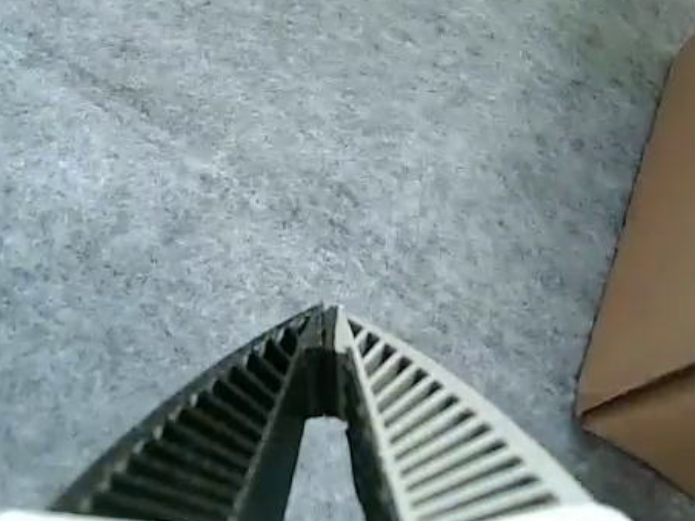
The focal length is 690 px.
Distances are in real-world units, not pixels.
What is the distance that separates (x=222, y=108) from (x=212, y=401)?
0.370ft

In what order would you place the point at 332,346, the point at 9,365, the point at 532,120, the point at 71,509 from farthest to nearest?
the point at 532,120 > the point at 9,365 > the point at 332,346 > the point at 71,509

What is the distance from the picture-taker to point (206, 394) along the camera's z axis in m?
0.105

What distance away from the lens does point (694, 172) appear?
19.5 centimetres

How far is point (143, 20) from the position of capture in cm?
19.9

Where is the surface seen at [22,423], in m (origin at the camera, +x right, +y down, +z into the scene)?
(-0.066, 0.033, 0.145)

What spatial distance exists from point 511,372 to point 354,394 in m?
0.089

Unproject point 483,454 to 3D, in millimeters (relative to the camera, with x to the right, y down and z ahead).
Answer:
(18, 25, 92)

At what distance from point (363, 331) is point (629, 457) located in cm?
10.5

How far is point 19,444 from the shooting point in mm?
143

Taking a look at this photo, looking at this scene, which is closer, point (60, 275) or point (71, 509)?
point (71, 509)

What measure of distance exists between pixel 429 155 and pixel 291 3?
6.8cm

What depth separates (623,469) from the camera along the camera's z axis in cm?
18.4

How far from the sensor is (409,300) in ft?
0.612

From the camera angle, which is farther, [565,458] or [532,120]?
[532,120]

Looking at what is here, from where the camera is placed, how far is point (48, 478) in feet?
0.467

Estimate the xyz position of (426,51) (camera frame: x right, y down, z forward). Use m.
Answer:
(0.027, -0.071, 0.231)

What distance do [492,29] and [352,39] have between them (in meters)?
0.058

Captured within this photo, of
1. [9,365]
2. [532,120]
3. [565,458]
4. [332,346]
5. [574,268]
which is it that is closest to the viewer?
[332,346]

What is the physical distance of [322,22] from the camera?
8.73 inches

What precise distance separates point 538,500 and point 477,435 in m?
0.014

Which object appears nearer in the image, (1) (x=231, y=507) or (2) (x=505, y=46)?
(1) (x=231, y=507)

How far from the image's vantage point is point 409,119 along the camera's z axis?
21.5 cm
